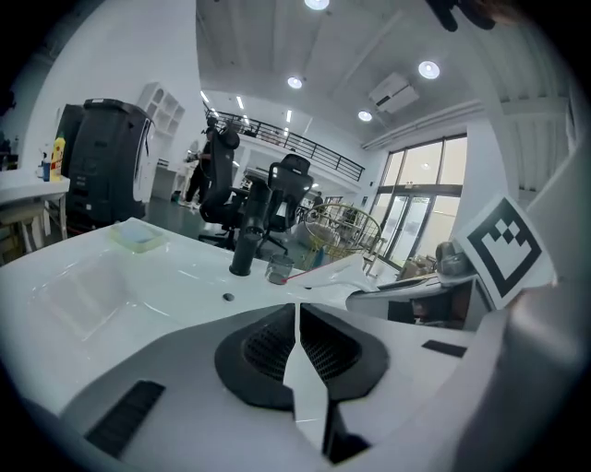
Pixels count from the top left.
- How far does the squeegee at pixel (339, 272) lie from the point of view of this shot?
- 0.5ft
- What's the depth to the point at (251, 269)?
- 1.0ft
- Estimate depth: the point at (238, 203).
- 2.9ft
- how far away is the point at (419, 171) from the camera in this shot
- 11.3ft
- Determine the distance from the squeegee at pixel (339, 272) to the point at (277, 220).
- 4.6ft
